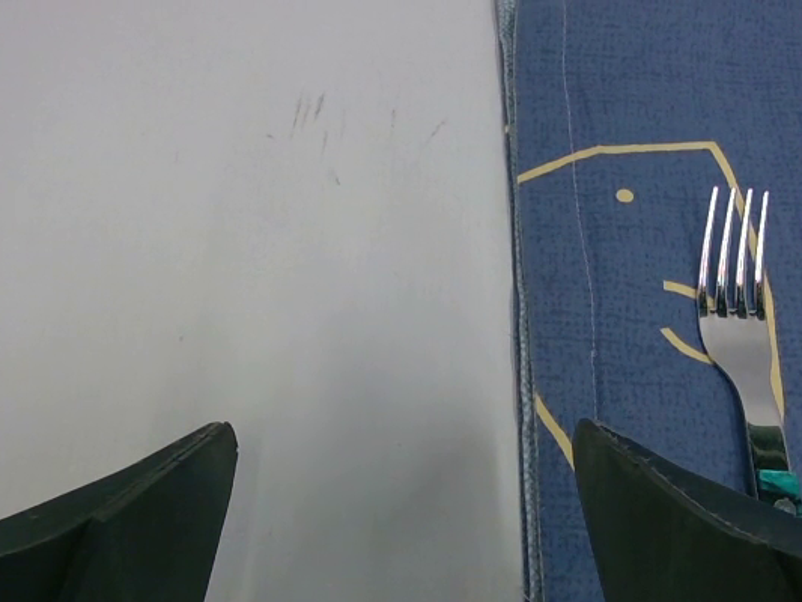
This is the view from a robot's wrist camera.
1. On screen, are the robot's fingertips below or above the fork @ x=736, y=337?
Below
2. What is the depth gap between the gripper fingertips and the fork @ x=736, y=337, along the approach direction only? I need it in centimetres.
5.5 cm
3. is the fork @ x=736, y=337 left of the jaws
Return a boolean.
False
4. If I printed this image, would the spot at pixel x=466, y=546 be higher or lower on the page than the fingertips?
Lower
